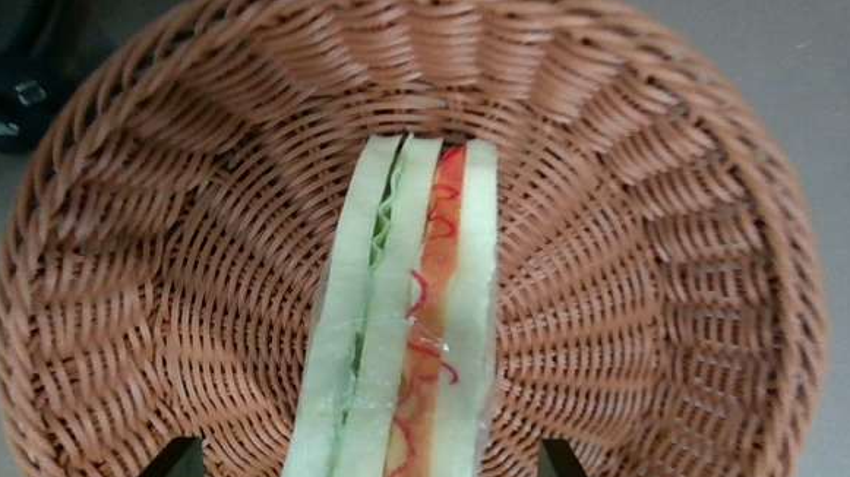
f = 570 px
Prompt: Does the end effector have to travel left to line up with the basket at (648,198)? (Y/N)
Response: N

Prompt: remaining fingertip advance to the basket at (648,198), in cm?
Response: 6.8 cm

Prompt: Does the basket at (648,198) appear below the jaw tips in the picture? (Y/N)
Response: N

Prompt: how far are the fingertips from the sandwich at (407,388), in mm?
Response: 22 mm

